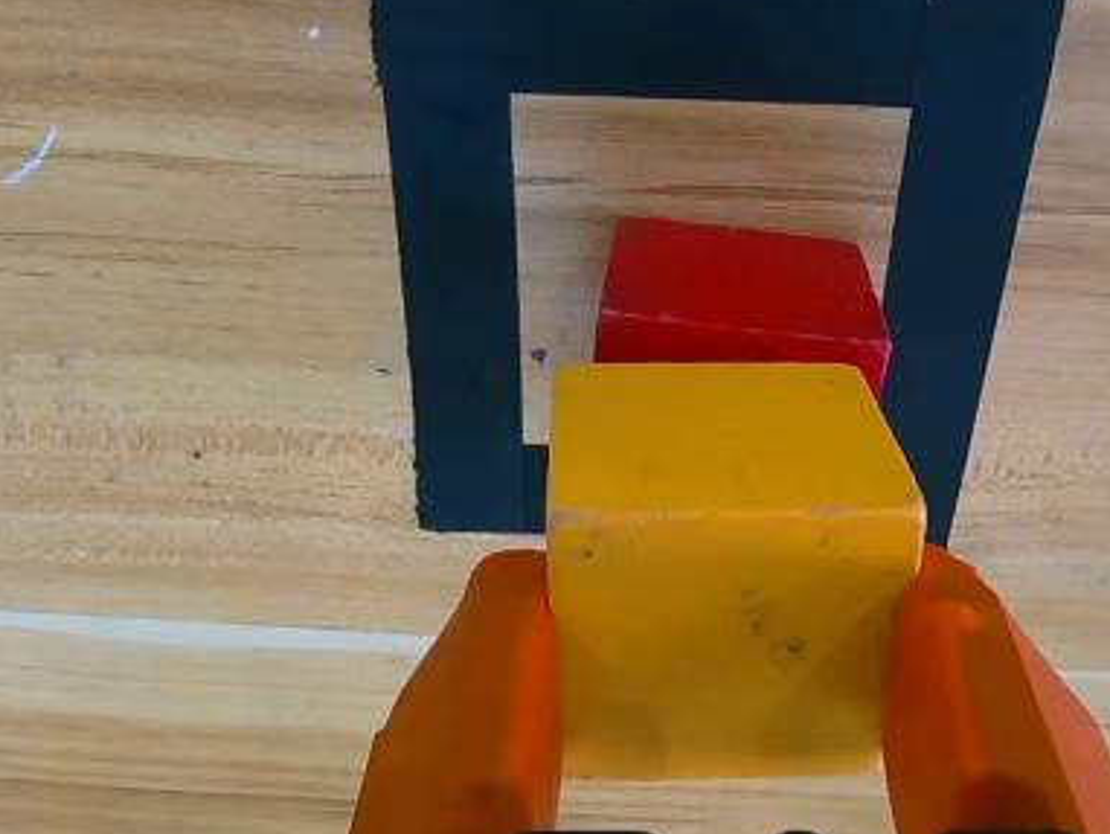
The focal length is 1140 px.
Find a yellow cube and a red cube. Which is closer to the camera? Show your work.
Yellow cube: pixel (733, 504), depth ≈ 12.4 cm
Red cube: pixel (693, 292), depth ≈ 16.2 cm
Compare the depths: 12.4 < 16.2
Closer to the camera: yellow cube
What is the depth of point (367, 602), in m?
0.23
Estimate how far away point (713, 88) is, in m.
0.17
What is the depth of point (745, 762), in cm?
14.2
